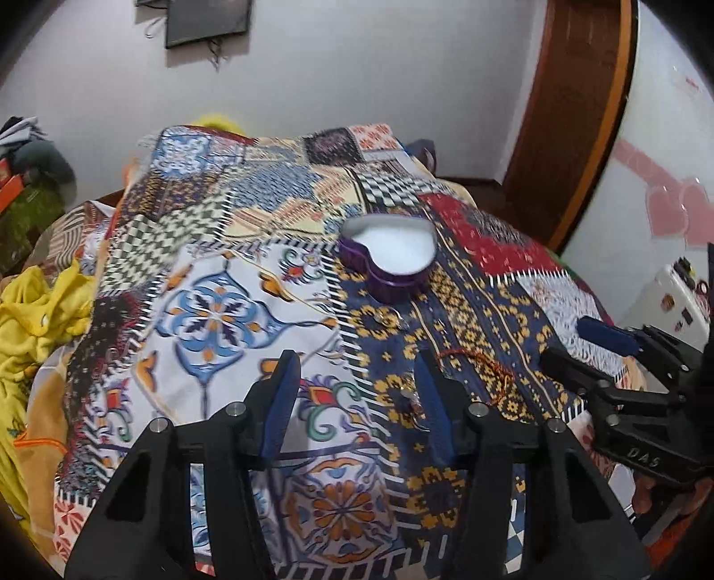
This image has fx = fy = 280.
Question: please estimate depth for the white wall at [357, 67]
(Unit: centimeters)
Answer: 108.6

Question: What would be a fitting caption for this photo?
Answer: Gripper over jewelry on a patterned bedspread

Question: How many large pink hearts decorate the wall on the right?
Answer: There are two large pink hearts on the wall.

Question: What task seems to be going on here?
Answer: Putting jewelry into a container

Question: What is the direct line distance between the white wall at [357, 67] and the spot at pixel [372, 449] in centimeters?
Answer: 155.8

